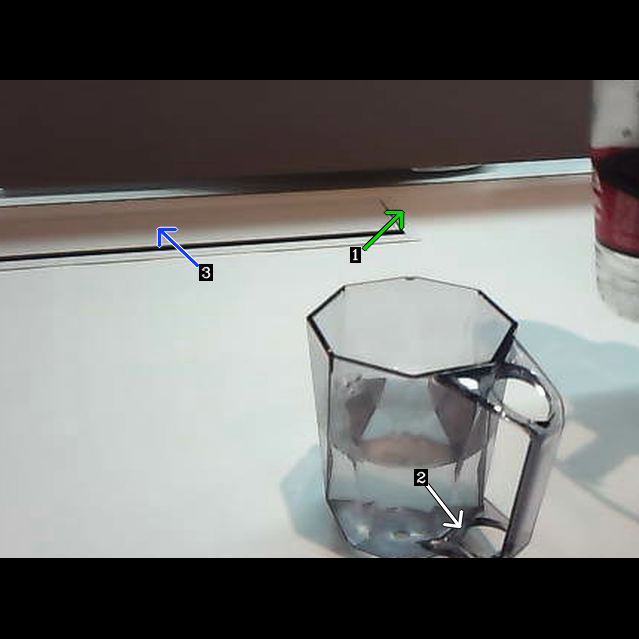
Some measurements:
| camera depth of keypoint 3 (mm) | 662 |
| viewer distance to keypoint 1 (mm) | 687 |
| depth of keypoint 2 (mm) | 283 |
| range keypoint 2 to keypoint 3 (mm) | 467 |
